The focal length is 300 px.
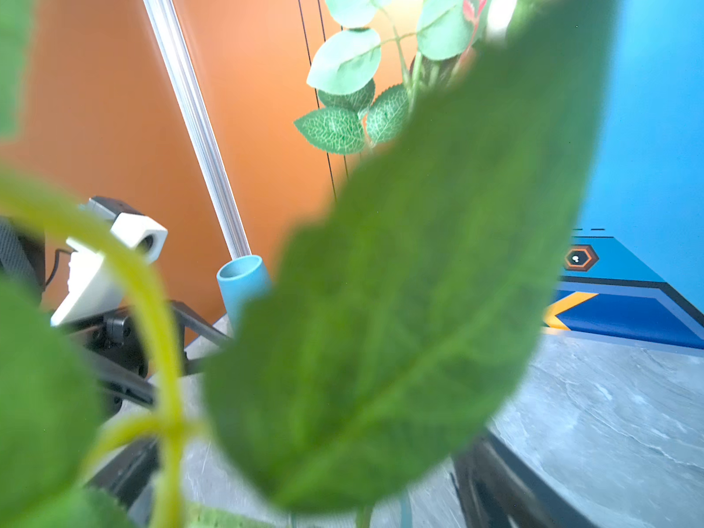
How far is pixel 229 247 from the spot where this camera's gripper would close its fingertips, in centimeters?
80.2

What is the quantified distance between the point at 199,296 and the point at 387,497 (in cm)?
79.7

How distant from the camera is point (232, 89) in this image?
2.058 ft

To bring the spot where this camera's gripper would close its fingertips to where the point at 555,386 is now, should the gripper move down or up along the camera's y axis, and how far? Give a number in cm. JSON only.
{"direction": "down", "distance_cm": 10.9}

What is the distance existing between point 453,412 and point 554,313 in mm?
593

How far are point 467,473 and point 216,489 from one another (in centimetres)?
42.0

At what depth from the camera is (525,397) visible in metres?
0.44

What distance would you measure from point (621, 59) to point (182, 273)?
2.775 ft

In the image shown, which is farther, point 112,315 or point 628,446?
point 628,446

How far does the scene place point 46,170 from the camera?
45.1 centimetres

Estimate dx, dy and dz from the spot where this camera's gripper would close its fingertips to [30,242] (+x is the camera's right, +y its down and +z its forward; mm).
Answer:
(-235, -63, 103)

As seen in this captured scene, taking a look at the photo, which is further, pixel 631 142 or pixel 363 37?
pixel 631 142

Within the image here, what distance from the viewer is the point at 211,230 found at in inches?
30.03

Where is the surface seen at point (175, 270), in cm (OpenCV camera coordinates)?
(-43.6, 1.5, 67.8)

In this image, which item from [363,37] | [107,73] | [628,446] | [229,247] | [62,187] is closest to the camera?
[363,37]

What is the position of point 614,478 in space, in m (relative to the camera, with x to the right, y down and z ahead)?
(0.266, 0.207, 0.350)

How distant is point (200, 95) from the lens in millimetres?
667

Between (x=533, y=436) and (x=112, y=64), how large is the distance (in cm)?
91.1

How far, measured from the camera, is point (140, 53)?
1.873 ft

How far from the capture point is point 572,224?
2.65 inches

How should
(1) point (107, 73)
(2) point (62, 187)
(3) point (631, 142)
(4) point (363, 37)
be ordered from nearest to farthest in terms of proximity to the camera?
(4) point (363, 37), (3) point (631, 142), (2) point (62, 187), (1) point (107, 73)

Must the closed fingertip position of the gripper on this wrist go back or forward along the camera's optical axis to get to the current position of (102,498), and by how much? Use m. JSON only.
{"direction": "back", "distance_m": 0.038}

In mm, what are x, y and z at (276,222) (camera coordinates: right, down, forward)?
(-203, -102, 752)

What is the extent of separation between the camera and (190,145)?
0.69 m

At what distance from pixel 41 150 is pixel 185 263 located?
0.34m

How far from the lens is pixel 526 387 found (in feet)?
1.49

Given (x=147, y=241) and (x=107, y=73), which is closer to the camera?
(x=147, y=241)
